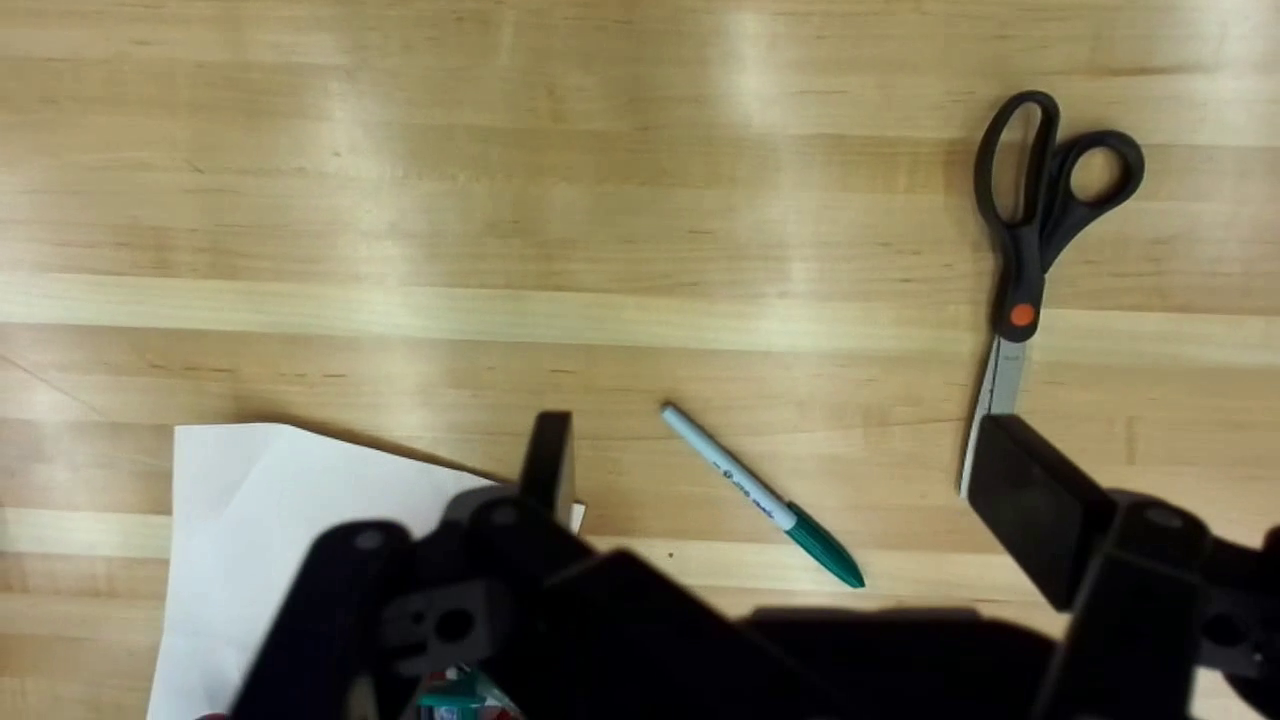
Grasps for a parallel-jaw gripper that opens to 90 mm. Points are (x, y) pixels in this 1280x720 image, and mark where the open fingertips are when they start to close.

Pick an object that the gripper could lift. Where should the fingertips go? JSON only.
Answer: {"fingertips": [[743, 516], [787, 474]]}

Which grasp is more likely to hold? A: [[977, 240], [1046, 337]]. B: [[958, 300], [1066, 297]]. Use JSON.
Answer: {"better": "B", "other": "slips"}

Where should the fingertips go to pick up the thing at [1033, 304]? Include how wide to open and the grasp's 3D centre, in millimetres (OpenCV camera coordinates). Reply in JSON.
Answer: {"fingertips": [[972, 264], [1158, 186]], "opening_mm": 89, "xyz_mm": [200, -64, 348]}

